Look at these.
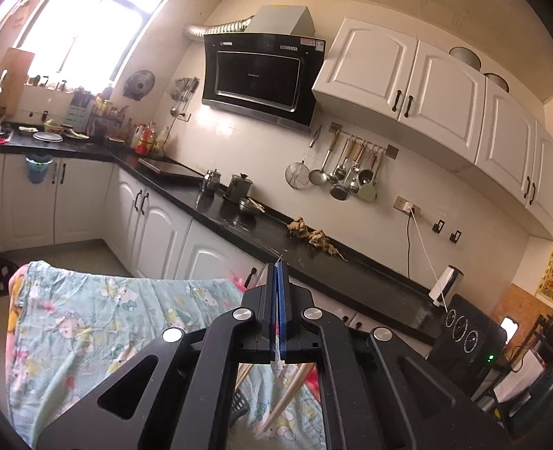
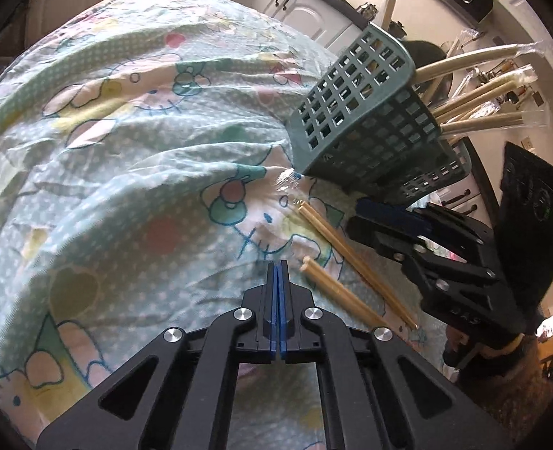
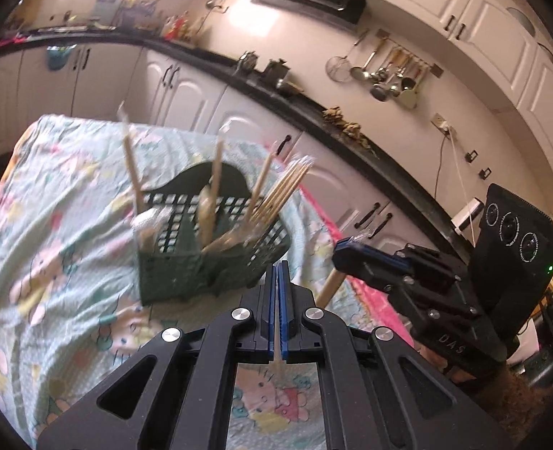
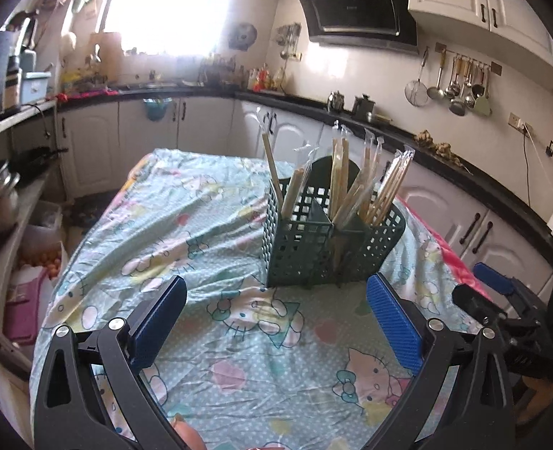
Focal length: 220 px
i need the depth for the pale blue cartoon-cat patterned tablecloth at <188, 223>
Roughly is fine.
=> 35 cm
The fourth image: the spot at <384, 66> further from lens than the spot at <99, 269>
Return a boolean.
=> True
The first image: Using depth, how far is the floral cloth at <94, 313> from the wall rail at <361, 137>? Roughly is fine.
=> 144 cm
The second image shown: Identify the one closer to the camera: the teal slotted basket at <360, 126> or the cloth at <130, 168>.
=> The cloth
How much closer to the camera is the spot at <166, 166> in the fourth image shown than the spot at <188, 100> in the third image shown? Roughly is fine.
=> 37 cm
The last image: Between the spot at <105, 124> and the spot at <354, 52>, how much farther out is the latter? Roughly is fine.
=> 22 cm
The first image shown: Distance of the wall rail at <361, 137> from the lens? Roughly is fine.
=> 117 cm
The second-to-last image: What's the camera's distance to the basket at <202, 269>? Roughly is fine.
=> 22 cm
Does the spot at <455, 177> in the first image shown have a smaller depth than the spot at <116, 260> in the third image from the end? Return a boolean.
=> False
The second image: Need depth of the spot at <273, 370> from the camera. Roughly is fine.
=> 10 cm
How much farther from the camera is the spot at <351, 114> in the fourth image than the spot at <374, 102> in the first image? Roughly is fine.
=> 33 cm
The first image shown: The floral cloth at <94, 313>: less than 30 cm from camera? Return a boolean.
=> False
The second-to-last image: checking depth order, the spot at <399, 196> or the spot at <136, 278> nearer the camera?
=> The spot at <136, 278>
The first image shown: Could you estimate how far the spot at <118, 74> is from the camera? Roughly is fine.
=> 116 cm
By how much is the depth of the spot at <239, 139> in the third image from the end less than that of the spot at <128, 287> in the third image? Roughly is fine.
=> 8 cm
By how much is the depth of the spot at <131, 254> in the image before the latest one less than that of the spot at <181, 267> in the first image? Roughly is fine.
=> 73 cm
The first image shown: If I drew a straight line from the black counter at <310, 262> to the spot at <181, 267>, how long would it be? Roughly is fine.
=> 61 cm
